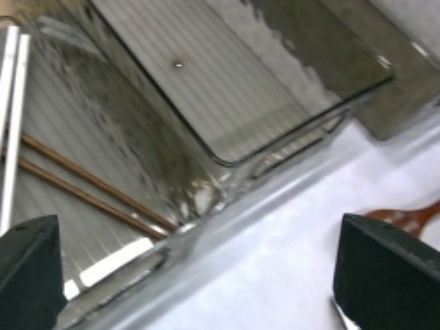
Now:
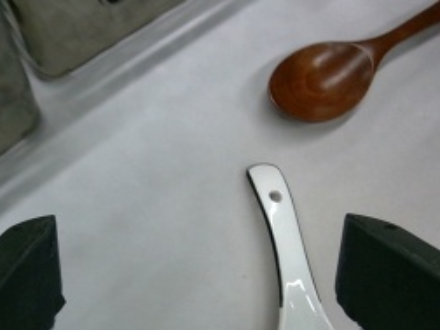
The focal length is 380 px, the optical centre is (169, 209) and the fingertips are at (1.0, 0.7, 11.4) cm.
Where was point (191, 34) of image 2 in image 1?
[289, 193]
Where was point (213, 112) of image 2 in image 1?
[306, 252]
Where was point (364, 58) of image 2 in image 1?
[414, 225]
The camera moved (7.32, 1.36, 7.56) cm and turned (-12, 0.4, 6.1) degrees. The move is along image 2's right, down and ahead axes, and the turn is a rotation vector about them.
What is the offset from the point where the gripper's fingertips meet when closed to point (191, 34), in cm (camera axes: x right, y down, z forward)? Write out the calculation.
Match in image 1: (289, 193)
Lens distortion: small
With the camera's turn undone = (289, 193) rotated by (12, -0.4, -6.1) degrees = (283, 98)
Parallax in x = 283 - 191 = 92 px
Pixels from centre = 283 - 169 = 114 px
Depth = (focal length * move right - pixels from centre * move ahead) / parallax = (380 * 7.32 - 114 * 7.56) / 92 = (2781.6 - 861.84) / 92 = 1919.76 / 92 = 20.9 cm
Right of the camera = (x - centre x) * depth / focal length = (191 - 169) * 20.9 / 380 = 1.2 cm
Down from the camera = (y - centre y) * depth / focal length = (34 - 209) * 20.9 / 380 = -9.6 cm
Offset = (right, down, depth) - fingertips = (1.2, -9.6, 20.9) - (1.0, 0.7, 11.4) = (0.2, -10.3, 9.5) cm
Between the fingers? no
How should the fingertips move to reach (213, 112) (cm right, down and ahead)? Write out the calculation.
Match in image 1: (306, 252)
Lens distortion: small
With the camera's turn undone = (306, 252) rotated by (12, -0.4, -6.1) degrees = (303, 158)
Parallax in x = 303 - 213 = 90 px
Pixels from centre = 303 - 169 = 134 px
Depth = (focal length * move right - pixels from centre * move ahead) / parallax = (380 * 7.32 - 134 * 7.56) / 90 = (2781.6 - 1013.04) / 90 = 1768.56 / 90 = 19.7 cm
Right of the camera = (x - centre x) * depth / focal length = (213 - 169) * 19.7 / 380 = 2.3 cm
Down from the camera = (y - centre y) * depth / focal length = (112 - 209) * 19.7 / 380 = -5.0 cm
Offset = (right, down, depth) - fingertips = (2.3, -5.0, 19.7) - (1.0, 0.7, 11.4) = (1.3, -5.7, 8.3) cm
Between the fingers? no
